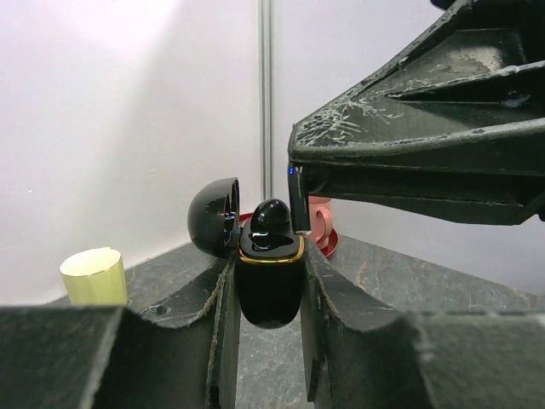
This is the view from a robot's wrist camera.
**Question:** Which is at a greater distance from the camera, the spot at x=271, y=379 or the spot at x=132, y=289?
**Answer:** the spot at x=132, y=289

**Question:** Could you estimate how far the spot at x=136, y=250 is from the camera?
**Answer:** 74.1cm

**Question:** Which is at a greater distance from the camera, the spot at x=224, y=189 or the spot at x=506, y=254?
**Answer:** the spot at x=506, y=254

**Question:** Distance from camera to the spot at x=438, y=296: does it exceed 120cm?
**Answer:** no

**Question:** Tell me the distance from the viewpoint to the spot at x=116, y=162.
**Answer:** 66.4cm

